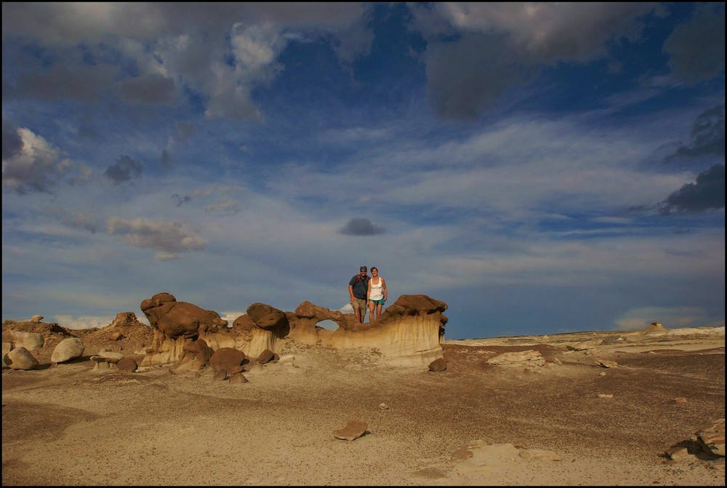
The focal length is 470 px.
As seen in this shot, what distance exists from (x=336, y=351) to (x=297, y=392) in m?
3.81

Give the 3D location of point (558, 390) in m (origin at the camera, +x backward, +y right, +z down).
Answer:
(-12.25, 5.13, 3.86)

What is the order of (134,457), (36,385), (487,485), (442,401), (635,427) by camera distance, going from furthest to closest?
(36,385) → (442,401) → (635,427) → (134,457) → (487,485)

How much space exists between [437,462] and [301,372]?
735 cm

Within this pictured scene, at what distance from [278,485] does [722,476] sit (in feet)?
19.8

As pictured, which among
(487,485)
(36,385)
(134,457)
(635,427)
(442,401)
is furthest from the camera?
(36,385)

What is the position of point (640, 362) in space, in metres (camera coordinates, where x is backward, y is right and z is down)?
(-15.44, 9.16, 3.92)

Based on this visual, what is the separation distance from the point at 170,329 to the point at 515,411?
1089 centimetres

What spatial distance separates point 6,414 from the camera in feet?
32.4

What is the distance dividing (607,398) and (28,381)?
16.1 meters

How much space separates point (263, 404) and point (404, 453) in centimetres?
433

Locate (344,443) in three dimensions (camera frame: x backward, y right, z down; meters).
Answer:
(-8.12, -0.34, 3.47)

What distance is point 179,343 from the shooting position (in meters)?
15.5

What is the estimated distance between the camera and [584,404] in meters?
10.9

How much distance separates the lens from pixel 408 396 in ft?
38.6

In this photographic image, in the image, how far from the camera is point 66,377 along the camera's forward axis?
14.3 meters

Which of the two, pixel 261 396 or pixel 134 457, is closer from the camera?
pixel 134 457

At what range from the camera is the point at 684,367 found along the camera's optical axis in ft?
46.5

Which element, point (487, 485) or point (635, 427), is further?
point (635, 427)

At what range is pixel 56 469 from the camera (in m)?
7.19

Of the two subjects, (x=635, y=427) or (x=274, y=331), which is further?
(x=274, y=331)

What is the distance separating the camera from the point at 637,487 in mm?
6164

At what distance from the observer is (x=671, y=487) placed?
20.0 feet
